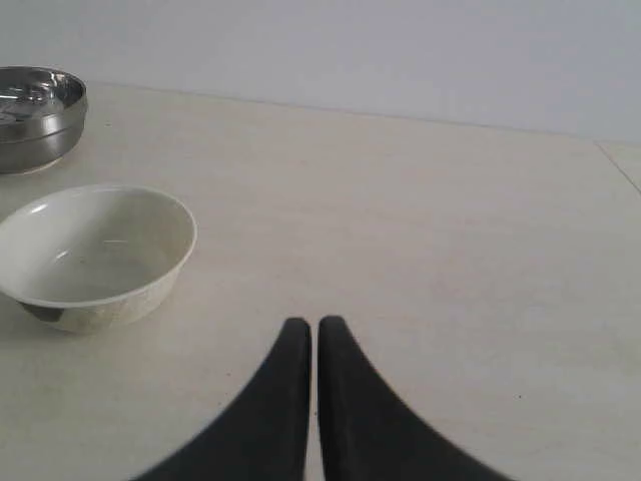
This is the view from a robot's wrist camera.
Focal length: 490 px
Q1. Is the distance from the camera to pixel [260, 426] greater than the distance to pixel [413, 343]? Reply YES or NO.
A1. NO

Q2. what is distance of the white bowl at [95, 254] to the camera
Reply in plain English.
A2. Estimated at 38.5 cm.

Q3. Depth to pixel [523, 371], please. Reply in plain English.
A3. It's about 34.0 cm away.

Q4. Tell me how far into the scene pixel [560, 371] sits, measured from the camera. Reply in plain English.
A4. It's about 34.4 cm away.

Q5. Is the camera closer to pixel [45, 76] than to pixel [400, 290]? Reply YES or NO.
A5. NO

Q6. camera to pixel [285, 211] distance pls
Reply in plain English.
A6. Close to 46.5 cm.

